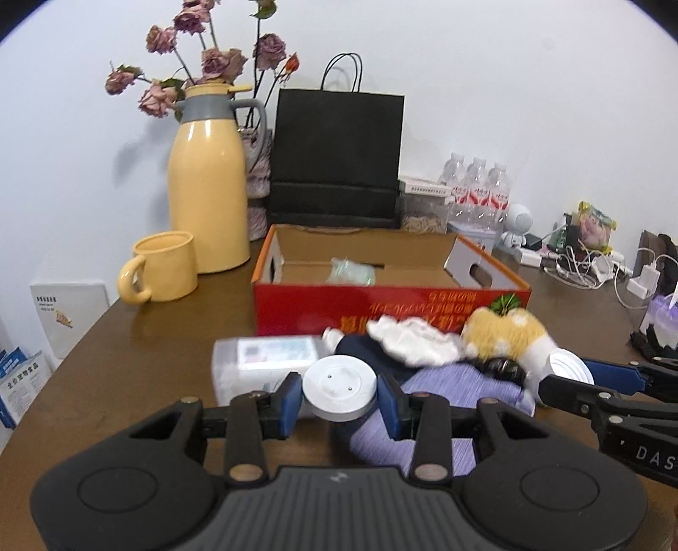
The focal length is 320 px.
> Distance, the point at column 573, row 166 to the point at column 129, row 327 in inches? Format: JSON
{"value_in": 44.0}
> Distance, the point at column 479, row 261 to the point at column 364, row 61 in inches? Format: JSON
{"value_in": 20.7}
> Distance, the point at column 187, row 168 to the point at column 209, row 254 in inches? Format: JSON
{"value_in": 5.7}
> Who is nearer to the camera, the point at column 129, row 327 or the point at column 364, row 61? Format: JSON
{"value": "point at column 129, row 327"}
